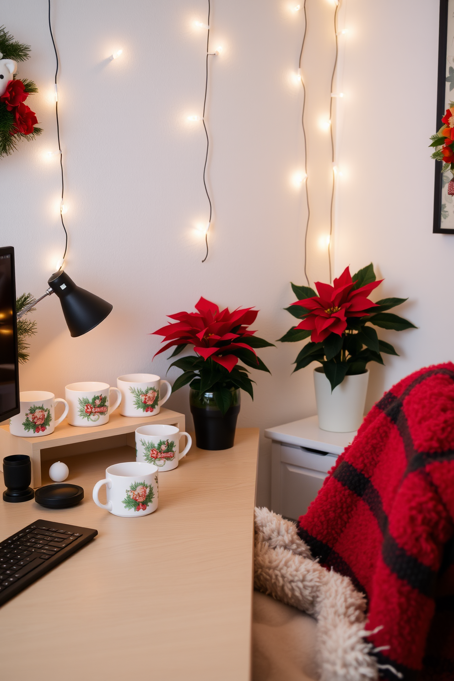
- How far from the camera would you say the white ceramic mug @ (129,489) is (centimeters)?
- It's roughly 144.8 centimeters from the lens.
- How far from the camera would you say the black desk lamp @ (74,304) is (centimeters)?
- It's roughly 163.8 centimeters from the lens.
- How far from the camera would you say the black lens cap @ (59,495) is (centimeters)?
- It's roughly 149.2 centimeters from the lens.
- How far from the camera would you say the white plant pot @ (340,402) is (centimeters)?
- It's roughly 206.6 centimeters from the lens.
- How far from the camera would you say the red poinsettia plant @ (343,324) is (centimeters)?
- It's roughly 195.2 centimeters from the lens.
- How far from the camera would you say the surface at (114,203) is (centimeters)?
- It's roughly 185.2 centimeters from the lens.
